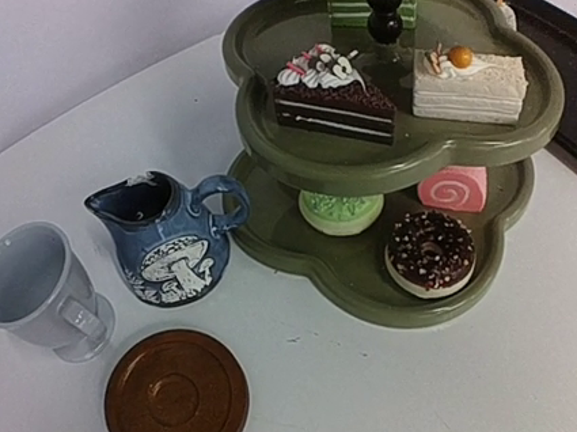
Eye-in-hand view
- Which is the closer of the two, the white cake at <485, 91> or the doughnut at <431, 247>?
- The white cake.
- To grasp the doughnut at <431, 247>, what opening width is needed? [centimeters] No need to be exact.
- It measures about 7 cm.
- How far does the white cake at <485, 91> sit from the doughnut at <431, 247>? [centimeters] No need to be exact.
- My estimate is 13 cm.
